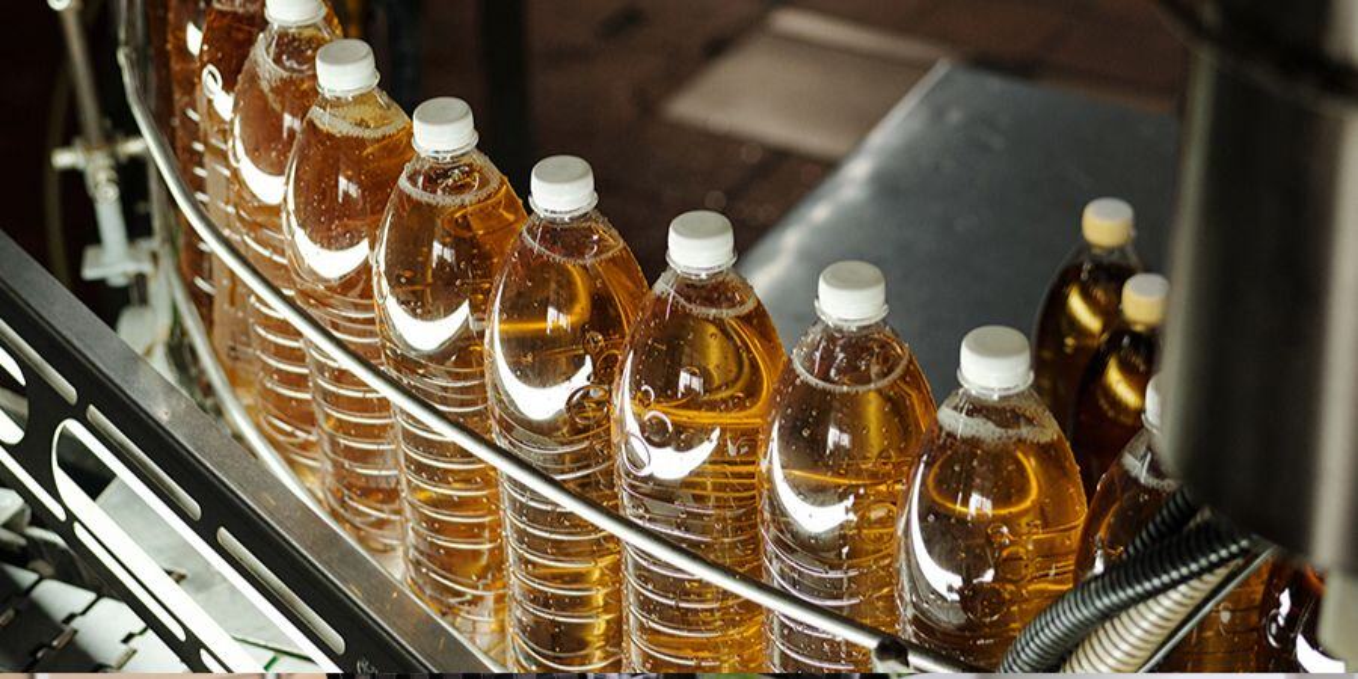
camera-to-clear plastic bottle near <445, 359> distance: 134.6 cm
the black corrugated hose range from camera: 98.5 cm
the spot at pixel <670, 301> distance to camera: 123.5 cm
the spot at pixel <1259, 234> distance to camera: 82.6 cm
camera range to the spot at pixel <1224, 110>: 83.0 cm
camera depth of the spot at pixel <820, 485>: 120.6 cm
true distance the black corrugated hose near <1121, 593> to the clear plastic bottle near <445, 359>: 46.7 cm
